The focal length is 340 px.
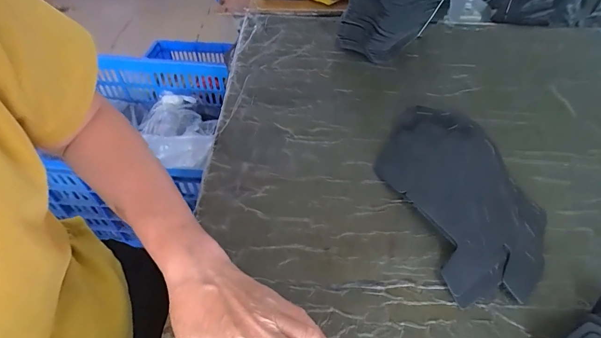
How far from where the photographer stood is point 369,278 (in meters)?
0.328

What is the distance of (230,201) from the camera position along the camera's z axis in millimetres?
381

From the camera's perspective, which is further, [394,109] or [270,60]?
[270,60]

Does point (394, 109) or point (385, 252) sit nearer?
point (385, 252)

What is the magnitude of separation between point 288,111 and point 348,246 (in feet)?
0.742

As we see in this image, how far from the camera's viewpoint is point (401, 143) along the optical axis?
0.433 meters

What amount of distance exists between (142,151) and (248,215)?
12.5cm

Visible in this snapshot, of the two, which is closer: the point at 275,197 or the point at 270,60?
the point at 275,197

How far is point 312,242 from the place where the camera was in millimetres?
350

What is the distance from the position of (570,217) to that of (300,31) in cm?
51.3

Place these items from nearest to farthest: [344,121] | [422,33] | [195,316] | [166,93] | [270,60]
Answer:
[195,316] → [344,121] → [270,60] → [422,33] → [166,93]

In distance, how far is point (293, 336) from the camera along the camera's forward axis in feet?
0.825

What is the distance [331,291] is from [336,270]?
22mm

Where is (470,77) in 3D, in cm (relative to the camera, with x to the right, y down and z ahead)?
(27.6, -14.8, 54.5)

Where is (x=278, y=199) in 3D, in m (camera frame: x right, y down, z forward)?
(-0.024, 0.035, 0.385)

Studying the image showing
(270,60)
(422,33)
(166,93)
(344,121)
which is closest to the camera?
(344,121)

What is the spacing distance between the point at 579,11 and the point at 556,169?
1.610 ft

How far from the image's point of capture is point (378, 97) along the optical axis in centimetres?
50.4

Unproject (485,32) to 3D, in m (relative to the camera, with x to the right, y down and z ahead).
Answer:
(0.366, -0.269, 0.669)

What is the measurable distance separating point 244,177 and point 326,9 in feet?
1.546

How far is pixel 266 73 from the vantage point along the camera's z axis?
546 millimetres

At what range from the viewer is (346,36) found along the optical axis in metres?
0.607

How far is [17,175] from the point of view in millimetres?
225
